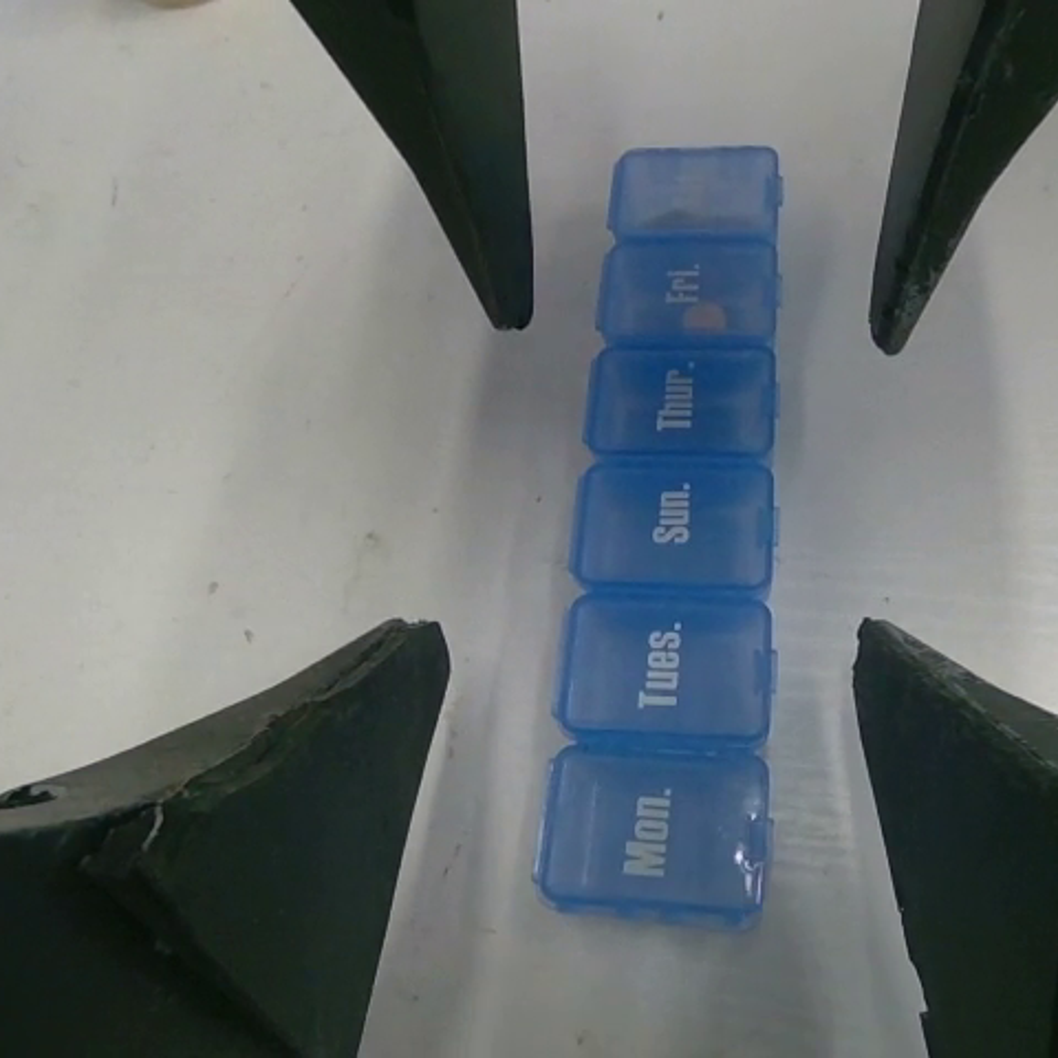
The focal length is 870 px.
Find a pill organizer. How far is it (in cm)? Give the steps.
Location: (646, 836)
Endpoints: (542, 821), (768, 844)
Apparent span = sqrt((768 - 542)**2 + (844 - 821)**2) = 227 px
Actual span ~ 4.0 cm
Distance from the camera = focal length * actual span / apparent span = 870 * 4.0 / 227 = 15.3 cm
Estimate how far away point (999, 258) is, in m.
0.211
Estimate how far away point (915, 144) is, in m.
0.130
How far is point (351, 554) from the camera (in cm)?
20.2
